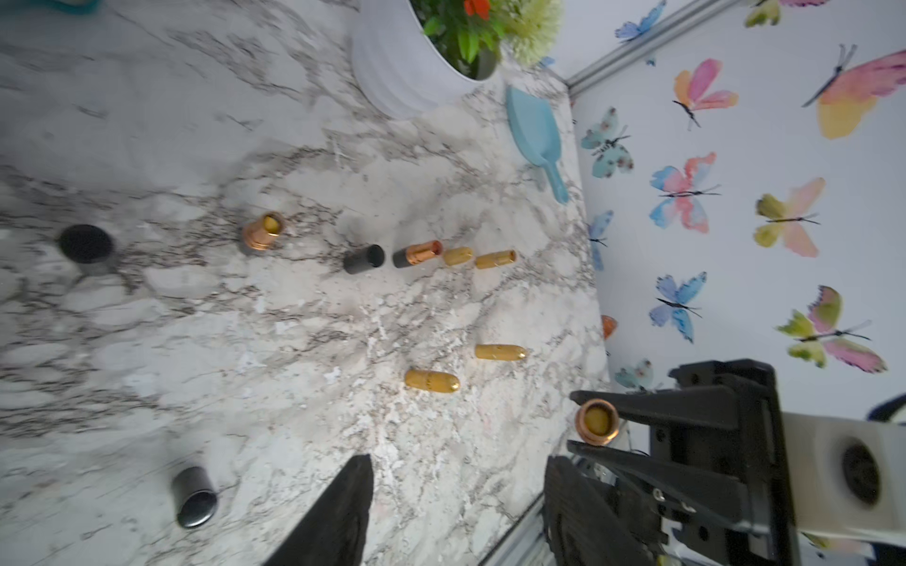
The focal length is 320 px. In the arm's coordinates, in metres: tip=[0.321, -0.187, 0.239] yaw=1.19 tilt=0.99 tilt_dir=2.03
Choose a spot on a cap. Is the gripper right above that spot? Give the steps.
Cap: pixel (195, 495)
Where the gripper would land: (256, 400)
Error right in the picture ~ -0.036 m
Error up in the picture ~ -0.046 m
Picture right, in the arm's axes = (cos(yaw), sin(yaw)) = (cos(1.19), sin(1.19)) = (0.372, 0.928)
Picture up, in the arm's axes = (-sin(yaw), cos(yaw)) = (-0.928, 0.372)
Move = error right * picture right + error up * picture up = -0.036 * (0.372, 0.928) + (-0.046) * (-0.928, 0.372) = (0.029, -0.051) m
Goal = tip + move = (0.321, -0.187) + (0.029, -0.051) = (0.350, -0.238) m
Length of the move = sqrt(0.029**2 + (-0.051)**2) = 0.059 m
Lined up (within 0.02 m)? 0.059 >= 0.02, so no
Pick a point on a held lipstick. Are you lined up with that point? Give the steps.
Held lipstick: pixel (597, 422)
Where the gripper would land: (256, 400)
Error right in the picture ~ 0.094 m
Error up in the picture ~ 0.001 m
Picture right, in the arm's axes = (cos(yaw), sin(yaw)) = (cos(1.19), sin(1.19)) = (0.372, 0.928)
Picture up, in the arm's axes = (-sin(yaw), cos(yaw)) = (-0.928, 0.372)
Move = error right * picture right + error up * picture up = 0.094 * (0.372, 0.928) + 0.001 * (-0.928, 0.372) = (0.034, 0.088) m
Goal = tip + move = (0.321, -0.187) + (0.034, 0.088) = (0.355, -0.099) m
Length of the move = sqrt(0.034**2 + 0.088**2) = 0.094 m
Lined up (within 0.02 m)? 0.094 >= 0.02, so no
